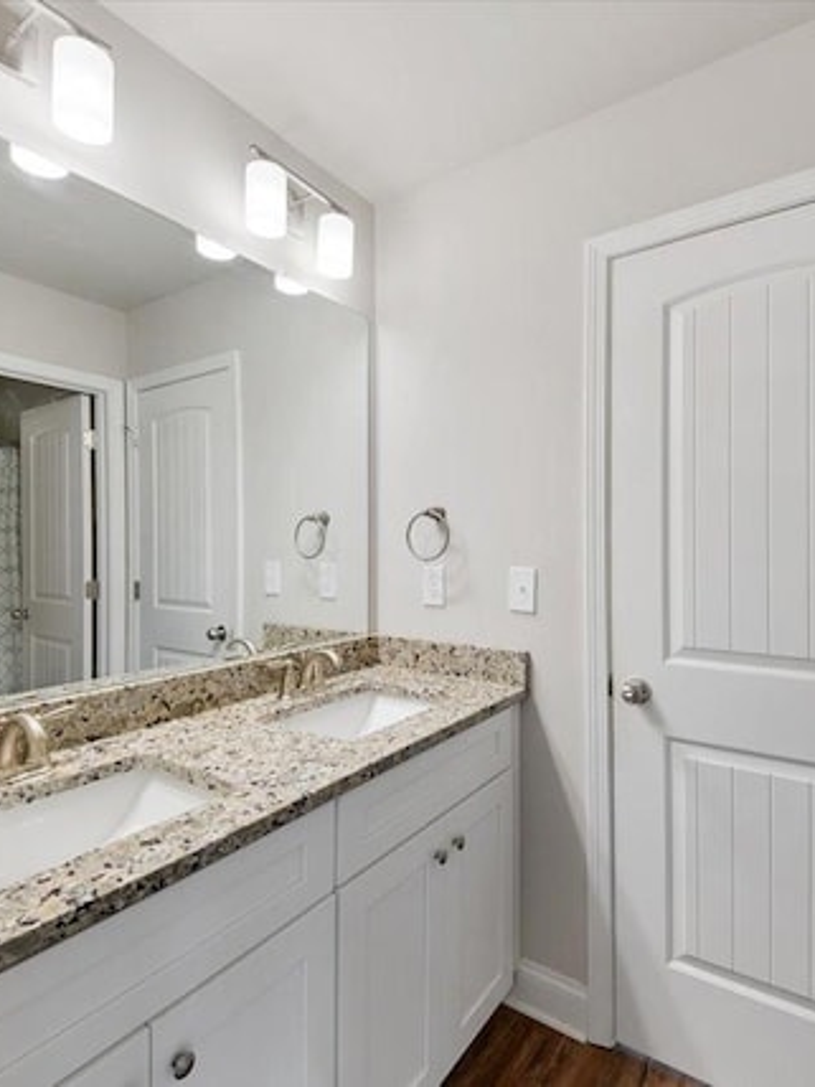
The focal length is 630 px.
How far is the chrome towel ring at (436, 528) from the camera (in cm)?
185.6
